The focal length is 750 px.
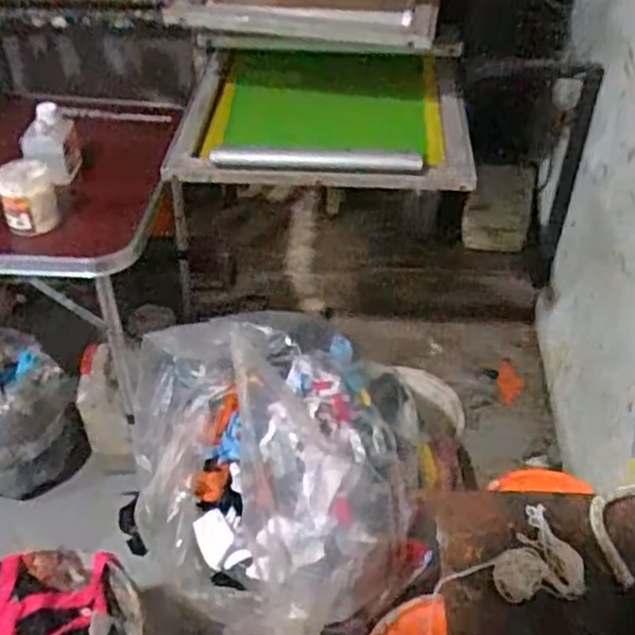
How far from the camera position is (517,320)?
210.6cm

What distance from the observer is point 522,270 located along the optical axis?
6.730 feet

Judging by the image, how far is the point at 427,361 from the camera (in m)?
2.08

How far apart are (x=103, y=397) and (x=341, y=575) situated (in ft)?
2.17

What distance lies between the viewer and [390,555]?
1.30 metres

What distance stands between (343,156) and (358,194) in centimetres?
80.8

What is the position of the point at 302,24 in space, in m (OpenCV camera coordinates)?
(-0.026, -0.526, 1.331)

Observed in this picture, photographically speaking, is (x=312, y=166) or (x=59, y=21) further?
(x=59, y=21)

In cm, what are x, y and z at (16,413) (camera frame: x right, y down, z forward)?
(-58.1, 18.5, 148.5)

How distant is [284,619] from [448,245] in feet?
3.81

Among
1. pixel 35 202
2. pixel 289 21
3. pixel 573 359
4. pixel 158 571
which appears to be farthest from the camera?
pixel 573 359

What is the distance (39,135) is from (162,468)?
0.64 meters

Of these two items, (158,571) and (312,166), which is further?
(158,571)

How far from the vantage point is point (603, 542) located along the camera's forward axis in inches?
15.61

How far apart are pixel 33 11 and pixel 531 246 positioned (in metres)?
1.35

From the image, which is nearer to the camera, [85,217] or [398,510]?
[398,510]

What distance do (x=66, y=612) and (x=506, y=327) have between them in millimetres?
1385

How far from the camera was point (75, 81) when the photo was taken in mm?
1797

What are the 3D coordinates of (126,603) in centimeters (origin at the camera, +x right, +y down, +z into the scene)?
(-29.9, 44.8, 121.1)

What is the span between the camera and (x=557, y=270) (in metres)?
1.98

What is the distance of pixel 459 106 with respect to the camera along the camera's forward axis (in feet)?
4.23

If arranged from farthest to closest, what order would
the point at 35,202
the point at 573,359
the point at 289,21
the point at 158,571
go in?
the point at 573,359 > the point at 158,571 > the point at 289,21 > the point at 35,202

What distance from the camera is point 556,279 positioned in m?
2.00
